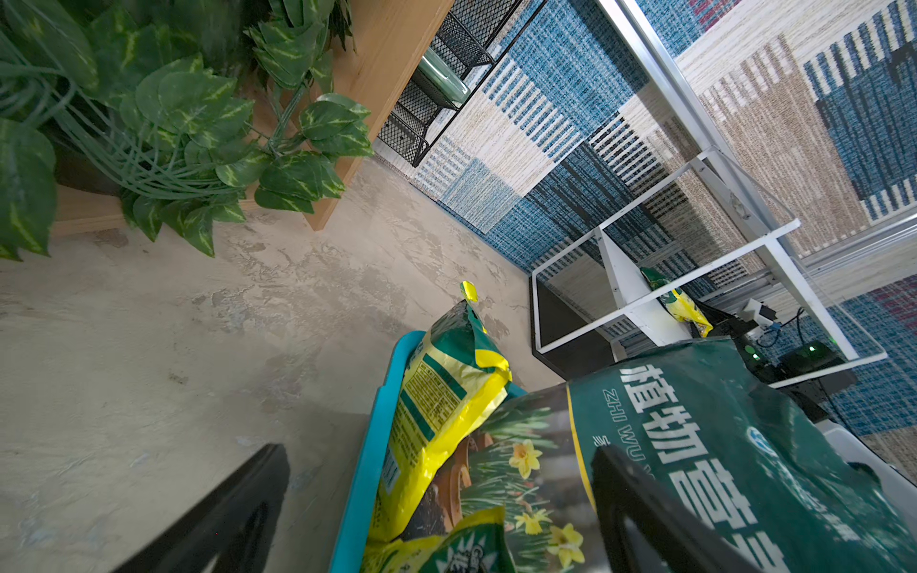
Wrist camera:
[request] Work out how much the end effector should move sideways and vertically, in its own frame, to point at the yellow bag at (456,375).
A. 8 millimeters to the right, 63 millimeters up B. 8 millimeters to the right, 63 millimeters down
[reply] B
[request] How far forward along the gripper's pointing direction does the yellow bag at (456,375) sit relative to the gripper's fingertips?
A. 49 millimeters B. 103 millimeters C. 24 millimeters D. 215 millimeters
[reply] B
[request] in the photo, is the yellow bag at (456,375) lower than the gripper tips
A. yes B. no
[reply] B
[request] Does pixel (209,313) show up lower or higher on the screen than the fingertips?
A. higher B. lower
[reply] A
